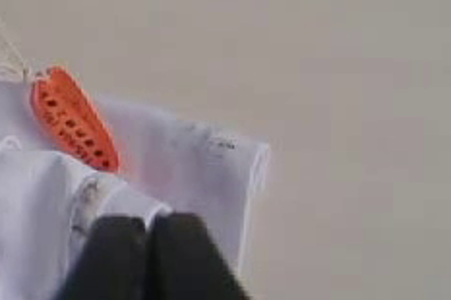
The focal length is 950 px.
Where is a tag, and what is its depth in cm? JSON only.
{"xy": [72, 122], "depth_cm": 33.9}
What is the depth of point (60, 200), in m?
0.31
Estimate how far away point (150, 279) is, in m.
0.10
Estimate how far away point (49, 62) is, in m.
0.38
